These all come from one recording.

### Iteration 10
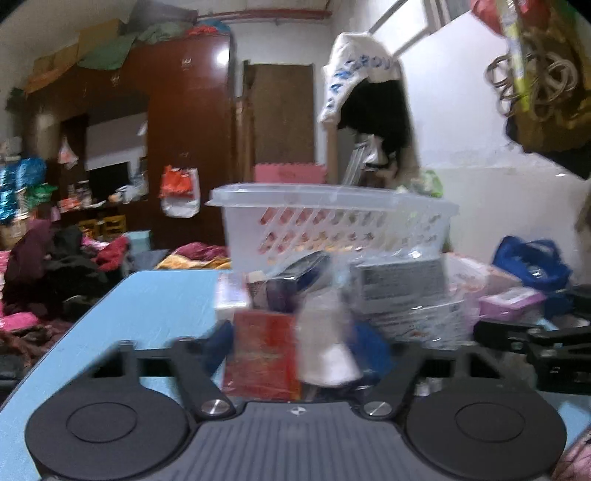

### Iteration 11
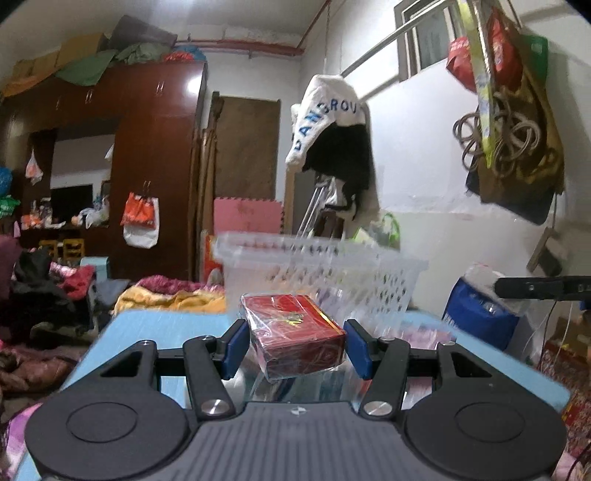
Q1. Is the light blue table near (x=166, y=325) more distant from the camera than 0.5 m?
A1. nope

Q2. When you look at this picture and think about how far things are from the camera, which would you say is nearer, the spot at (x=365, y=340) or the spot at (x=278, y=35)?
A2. the spot at (x=365, y=340)

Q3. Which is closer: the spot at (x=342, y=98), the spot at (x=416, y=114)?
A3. the spot at (x=416, y=114)

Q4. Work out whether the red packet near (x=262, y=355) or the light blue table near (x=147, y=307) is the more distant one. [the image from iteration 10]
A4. the light blue table

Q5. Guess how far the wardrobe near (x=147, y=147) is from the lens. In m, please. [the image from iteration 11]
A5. 2.031 m

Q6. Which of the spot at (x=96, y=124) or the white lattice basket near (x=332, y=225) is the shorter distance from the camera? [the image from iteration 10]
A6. the white lattice basket near (x=332, y=225)

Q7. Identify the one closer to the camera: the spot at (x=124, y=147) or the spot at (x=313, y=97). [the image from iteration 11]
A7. the spot at (x=313, y=97)

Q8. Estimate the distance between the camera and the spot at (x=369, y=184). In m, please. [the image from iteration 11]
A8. 1.442 m

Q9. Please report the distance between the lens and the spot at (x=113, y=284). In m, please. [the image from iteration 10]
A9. 0.830 m

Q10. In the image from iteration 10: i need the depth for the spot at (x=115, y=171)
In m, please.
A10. 2.339 m

